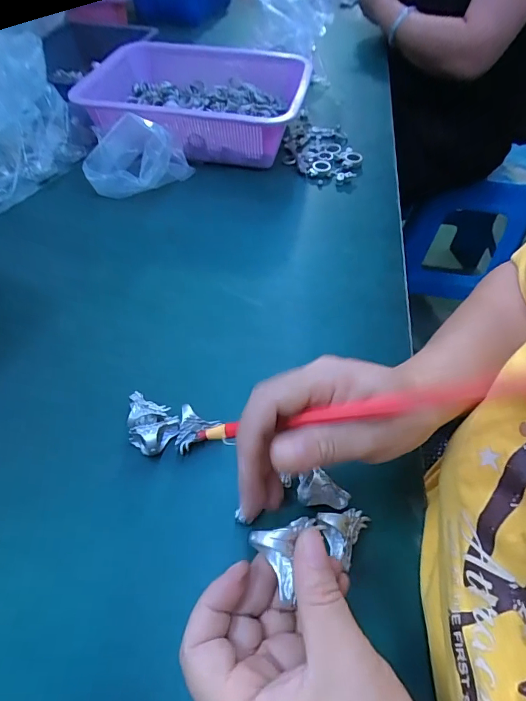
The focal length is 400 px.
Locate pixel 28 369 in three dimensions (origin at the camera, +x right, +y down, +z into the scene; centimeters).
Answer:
(-21.1, 1.7, 36.3)

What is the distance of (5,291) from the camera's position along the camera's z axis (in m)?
0.42

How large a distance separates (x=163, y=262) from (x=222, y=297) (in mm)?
89

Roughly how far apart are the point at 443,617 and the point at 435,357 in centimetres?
14.2

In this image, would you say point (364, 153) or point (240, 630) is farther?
point (364, 153)

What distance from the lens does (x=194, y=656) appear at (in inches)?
6.59

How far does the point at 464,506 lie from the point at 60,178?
0.62m

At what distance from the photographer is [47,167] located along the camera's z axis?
22.30 inches

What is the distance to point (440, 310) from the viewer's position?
45.67 inches

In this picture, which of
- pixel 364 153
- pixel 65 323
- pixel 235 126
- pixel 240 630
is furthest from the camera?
pixel 364 153

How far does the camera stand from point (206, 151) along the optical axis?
0.55 m

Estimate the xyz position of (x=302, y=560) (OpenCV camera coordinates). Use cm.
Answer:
(1.8, 9.5, 18.2)

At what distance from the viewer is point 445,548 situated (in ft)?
0.69

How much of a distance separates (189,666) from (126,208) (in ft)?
1.58

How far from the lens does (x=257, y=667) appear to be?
169 millimetres

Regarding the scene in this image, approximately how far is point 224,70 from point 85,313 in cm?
47.8

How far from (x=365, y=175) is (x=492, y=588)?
0.49 metres

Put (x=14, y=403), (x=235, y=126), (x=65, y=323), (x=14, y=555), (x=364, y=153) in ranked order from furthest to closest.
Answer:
(x=364, y=153), (x=235, y=126), (x=65, y=323), (x=14, y=403), (x=14, y=555)

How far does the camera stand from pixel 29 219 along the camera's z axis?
1.674ft

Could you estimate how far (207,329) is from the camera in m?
0.40

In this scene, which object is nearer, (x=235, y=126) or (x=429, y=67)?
(x=235, y=126)

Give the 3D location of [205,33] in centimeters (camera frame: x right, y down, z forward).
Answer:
(-11.0, -60.8, 77.5)

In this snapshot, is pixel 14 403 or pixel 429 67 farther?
pixel 429 67
